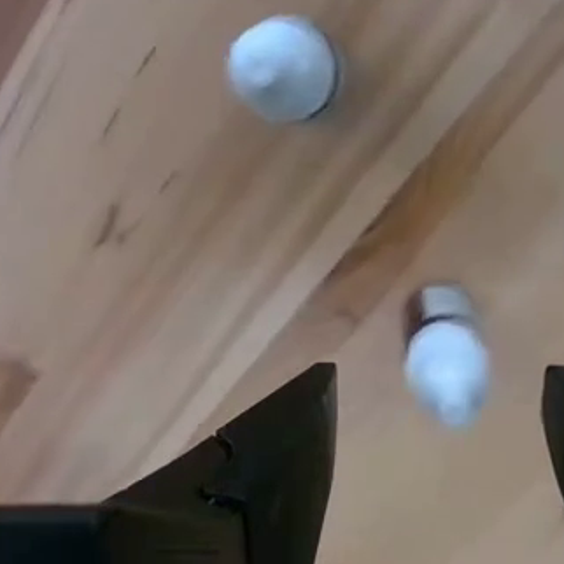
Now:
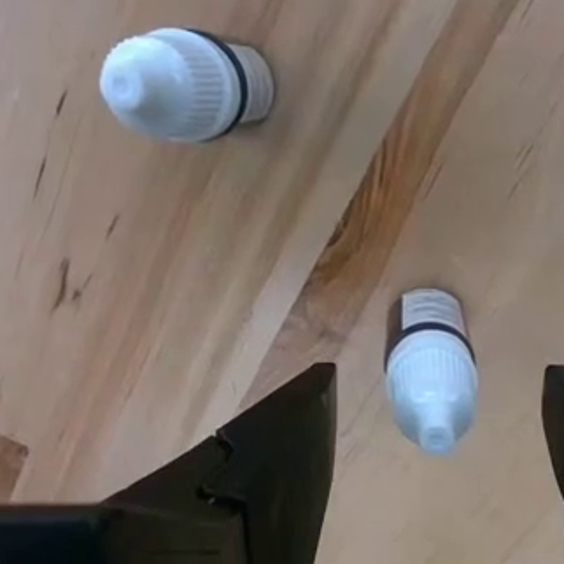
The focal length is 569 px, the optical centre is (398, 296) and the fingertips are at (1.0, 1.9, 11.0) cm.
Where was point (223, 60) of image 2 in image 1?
[330, 57]
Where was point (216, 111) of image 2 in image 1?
[315, 100]
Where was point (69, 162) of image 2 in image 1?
[142, 114]
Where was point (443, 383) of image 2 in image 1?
[460, 368]
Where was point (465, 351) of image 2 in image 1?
[480, 341]
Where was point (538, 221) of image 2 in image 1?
[557, 239]
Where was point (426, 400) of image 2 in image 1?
[444, 381]
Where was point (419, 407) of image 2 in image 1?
[437, 386]
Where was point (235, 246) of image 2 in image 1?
[280, 220]
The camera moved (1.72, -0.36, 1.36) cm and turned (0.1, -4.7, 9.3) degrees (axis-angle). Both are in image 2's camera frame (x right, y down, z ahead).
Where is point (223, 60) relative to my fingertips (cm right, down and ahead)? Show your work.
In image 1: (330, 57)
Lens distortion: small
Corrected for the turn = (330, 57) rotated by (-0.1, 4.7, -9.3) degrees = (340, 71)
Shift in x = 340 - 223 = 117 px
Pixels from centre = 340 - 398 = -58 px
Depth = (focal length * move right - pixels from centre * move ahead) / shift = (569 * 1.72 - (-58) * 1.36) / 117 = (978.68 - (-78.88)) / 117 = 1057.56 / 117 = 9.0 cm
Right of the camera = (x - centre x) * depth / focal length = (223 - 398) * 9.0 / 569 = -2.8 cm
Down from the camera = (y - centre y) * depth / focal length = (60 - 296) * 9.0 / 569 = -3.7 cm
From the fingertips = (right, down, depth) - fingertips = (-2.8, -3.7, 9.0) - (1.0, 1.9, 11.0) = (-3.8, -5.6, -2.0) cm
Is that point where the fingertips would close? no
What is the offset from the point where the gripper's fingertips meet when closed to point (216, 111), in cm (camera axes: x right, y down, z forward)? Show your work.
In image 1: (315, 100)
Lens distortion: small
Corrected for the turn = (315, 100) rotated by (-0.1, 4.7, -9.3) degrees = (332, 115)
Shift in x = 332 - 216 = 116 px
Pixels from centre = 332 - 398 = -66 px
Depth = (focal length * move right - pixels from centre * move ahead) / shift = (569 * 1.72 - (-66) * 1.36) / 116 = (978.68 - (-89.76)) / 116 = 1068.44 / 116 = 9.2 cm
Right of the camera = (x - centre x) * depth / focal length = (216 - 398) * 9.2 / 569 = -2.9 cm
Down from the camera = (y - centre y) * depth / focal length = (111 - 296) * 9.2 / 569 = -3.0 cm
From the fingertips = (right, down, depth) - fingertips = (-2.9, -3.0, 9.2) - (1.0, 1.9, 11.0) = (-3.9, -4.9, -1.8) cm
Is that point where the fingertips would close? no
